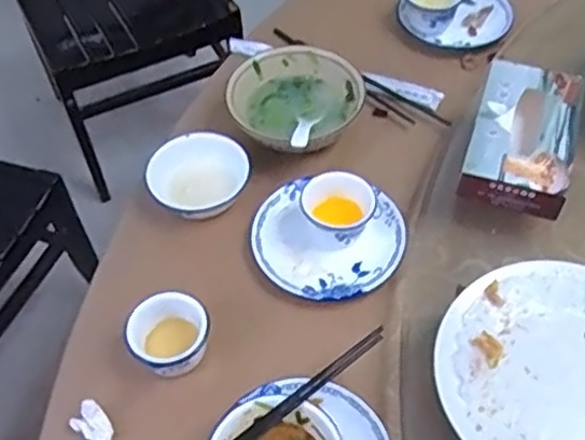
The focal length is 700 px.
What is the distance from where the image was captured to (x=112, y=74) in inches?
60.64

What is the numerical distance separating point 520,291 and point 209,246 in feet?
1.047

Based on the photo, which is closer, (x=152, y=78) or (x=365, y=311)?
(x=365, y=311)

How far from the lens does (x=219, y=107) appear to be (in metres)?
0.855

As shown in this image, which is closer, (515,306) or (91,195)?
(515,306)

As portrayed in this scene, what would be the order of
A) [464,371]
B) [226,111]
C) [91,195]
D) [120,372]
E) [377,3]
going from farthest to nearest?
[91,195] > [377,3] > [226,111] > [120,372] > [464,371]

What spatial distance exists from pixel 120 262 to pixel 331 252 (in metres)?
0.222

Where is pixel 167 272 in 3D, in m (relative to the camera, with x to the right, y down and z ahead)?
(-0.129, 0.054, 0.726)

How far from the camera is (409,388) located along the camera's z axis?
0.640m

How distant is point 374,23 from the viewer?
0.998 meters

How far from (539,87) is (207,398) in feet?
1.580

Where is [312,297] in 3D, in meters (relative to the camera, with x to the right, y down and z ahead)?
(0.021, 0.078, 0.706)

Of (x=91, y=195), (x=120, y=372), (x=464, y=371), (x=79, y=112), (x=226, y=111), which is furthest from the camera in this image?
(x=91, y=195)

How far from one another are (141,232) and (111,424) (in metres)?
0.213

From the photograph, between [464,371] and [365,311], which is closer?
[464,371]

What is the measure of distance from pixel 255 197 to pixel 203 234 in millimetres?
72

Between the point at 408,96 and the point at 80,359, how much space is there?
1.646ft

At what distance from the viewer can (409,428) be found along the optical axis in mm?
623

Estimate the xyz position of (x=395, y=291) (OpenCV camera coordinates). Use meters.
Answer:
(0.104, 0.072, 0.703)

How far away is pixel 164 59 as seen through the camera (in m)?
1.571

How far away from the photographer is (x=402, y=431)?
24.46 inches

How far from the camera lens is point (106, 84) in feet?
5.058

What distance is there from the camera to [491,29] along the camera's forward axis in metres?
0.948
